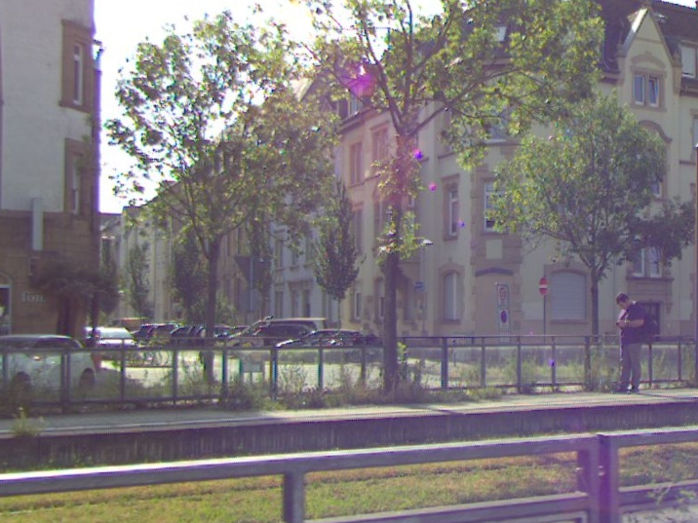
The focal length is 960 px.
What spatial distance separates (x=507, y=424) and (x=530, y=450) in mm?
2218

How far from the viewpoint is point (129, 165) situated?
25.3m

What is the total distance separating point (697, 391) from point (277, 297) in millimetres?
52224

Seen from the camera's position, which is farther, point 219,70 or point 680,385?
point 219,70

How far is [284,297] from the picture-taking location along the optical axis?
63.8 metres

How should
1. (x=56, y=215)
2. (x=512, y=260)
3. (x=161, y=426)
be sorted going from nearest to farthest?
(x=161, y=426) → (x=56, y=215) → (x=512, y=260)

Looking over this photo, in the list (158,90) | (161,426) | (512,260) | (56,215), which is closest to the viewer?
(161,426)

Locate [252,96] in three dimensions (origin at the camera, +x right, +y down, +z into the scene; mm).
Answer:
(-2508, -4330, 27366)

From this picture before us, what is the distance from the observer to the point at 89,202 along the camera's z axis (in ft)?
130

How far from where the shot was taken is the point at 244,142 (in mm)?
23959

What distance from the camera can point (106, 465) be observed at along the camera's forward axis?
10234 millimetres

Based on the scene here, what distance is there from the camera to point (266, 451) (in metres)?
10.8

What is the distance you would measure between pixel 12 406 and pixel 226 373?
276cm

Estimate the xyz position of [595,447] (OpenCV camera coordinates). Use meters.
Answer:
(2.78, 2.03, 10.51)

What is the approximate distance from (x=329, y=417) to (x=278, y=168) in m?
17.4

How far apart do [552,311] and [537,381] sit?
24165 millimetres

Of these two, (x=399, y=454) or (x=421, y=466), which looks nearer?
(x=421, y=466)

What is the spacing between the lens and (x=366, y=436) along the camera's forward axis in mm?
11727

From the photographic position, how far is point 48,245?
33.0 meters

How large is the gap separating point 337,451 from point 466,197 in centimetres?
3025

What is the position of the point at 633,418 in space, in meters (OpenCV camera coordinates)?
(4.07, 2.17, 13.28)

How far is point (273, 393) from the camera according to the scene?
14.4m

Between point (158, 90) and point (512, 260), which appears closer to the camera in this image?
point (158, 90)
